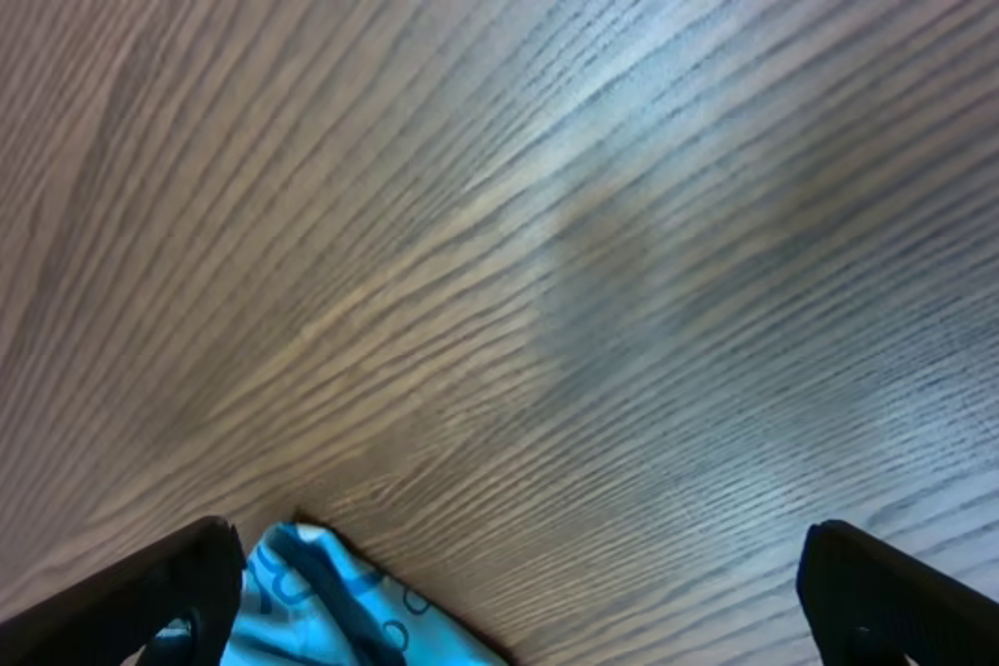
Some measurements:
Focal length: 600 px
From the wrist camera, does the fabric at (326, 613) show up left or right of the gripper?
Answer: left
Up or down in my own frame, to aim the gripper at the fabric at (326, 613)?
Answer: down
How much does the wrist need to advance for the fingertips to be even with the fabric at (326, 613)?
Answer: 11.4 centimetres
